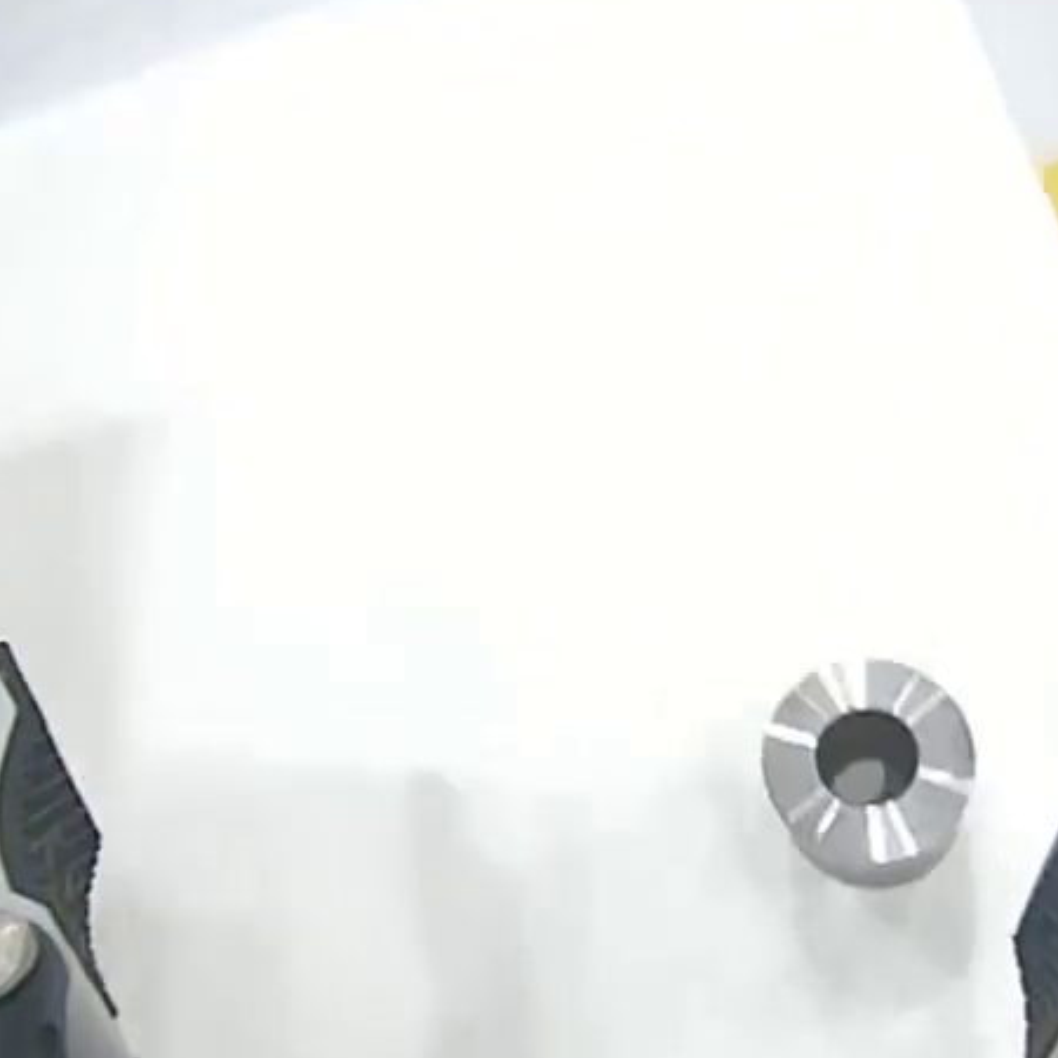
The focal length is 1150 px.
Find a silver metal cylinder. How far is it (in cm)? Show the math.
Pixel: (871, 760)
Edge pixels: (868, 659), (868, 885)
Apparent size = 885 - 659 = 226 px
Actual size: about 4.2 cm
Distance = focal length * actual size / apparent size = 1150 * 4.2 / 226 = 21.4 cm
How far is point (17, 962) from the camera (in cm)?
8.2
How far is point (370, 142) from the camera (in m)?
0.363
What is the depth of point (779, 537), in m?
0.285
